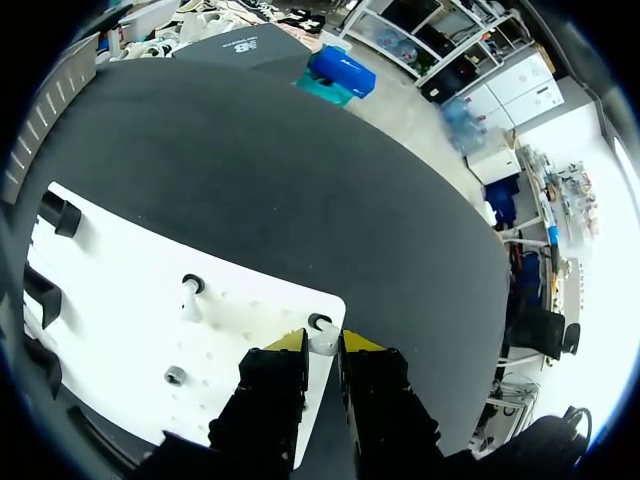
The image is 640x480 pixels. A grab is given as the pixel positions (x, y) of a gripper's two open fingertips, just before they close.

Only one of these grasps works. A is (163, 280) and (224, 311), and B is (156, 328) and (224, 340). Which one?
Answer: A

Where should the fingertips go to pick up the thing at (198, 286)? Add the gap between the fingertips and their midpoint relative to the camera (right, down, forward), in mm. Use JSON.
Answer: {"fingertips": [[166, 292], [218, 303]], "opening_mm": 34, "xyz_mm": [-76, 27, 102]}

